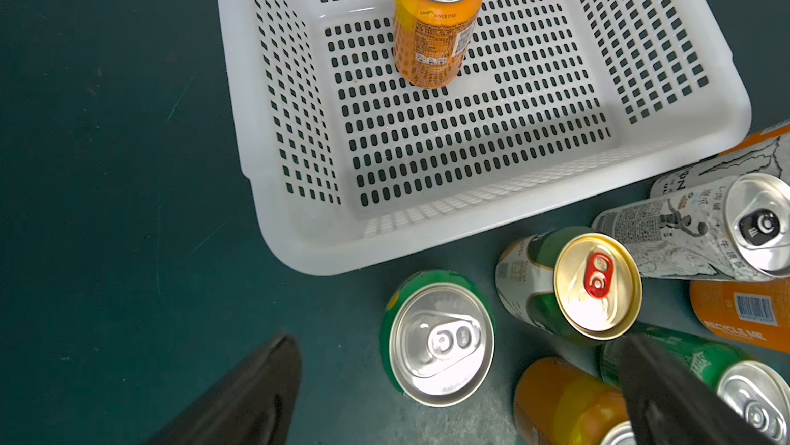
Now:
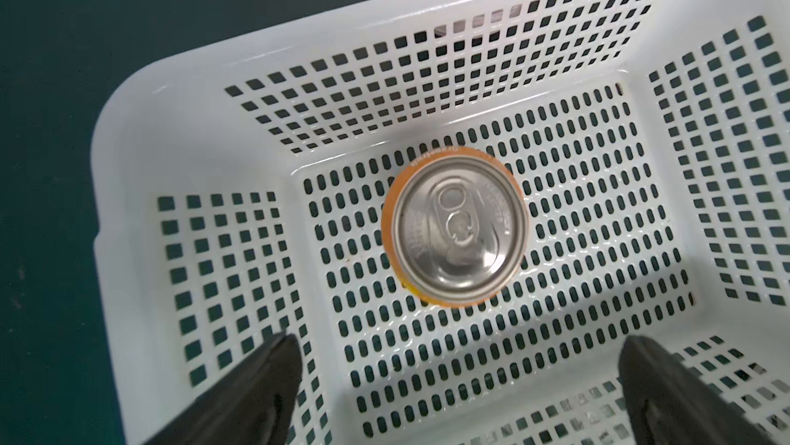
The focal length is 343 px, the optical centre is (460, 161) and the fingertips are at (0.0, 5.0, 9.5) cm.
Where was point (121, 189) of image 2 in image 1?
out of view
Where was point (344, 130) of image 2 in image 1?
out of view
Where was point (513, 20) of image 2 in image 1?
out of view
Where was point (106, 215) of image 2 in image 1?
out of view
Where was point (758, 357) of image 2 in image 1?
[650, 143]
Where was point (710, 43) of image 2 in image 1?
out of view
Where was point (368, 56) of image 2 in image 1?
out of view
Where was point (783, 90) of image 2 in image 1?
out of view
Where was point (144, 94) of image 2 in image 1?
out of view
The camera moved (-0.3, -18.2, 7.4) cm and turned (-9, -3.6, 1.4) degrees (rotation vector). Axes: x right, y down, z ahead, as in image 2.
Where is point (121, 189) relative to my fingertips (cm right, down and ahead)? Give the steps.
Same point in image 1: out of view, so can't triangulate
Estimated depth ≈ 14.1 cm
Right of the camera = (x - centre x) * depth / focal length = (121 - 460) * 14.1 / 343 = -13.9 cm
Down from the camera = (y - centre y) * depth / focal length = (189 - 161) * 14.1 / 343 = 1.2 cm
Offset = (right, down, depth) - fingertips = (-13.9, 1.2, 14.1) - (0.0, 5.0, 9.5) = (-13.9, -3.8, 4.6) cm
Between the fingers? no
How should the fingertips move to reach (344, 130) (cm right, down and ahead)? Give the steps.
Same point in image 1: out of view, so can't triangulate
Estimated depth ≈ 22.3 cm
Right of the camera = (x - centre x) * depth / focal length = (344 - 460) * 22.3 / 343 = -7.5 cm
Down from the camera = (y - centre y) * depth / focal length = (130 - 161) * 22.3 / 343 = -2.0 cm
Offset = (right, down, depth) - fingertips = (-7.5, -2.0, 22.3) - (0.0, 5.0, 9.5) = (-7.5, -7.0, 12.8) cm
Between the fingers? no
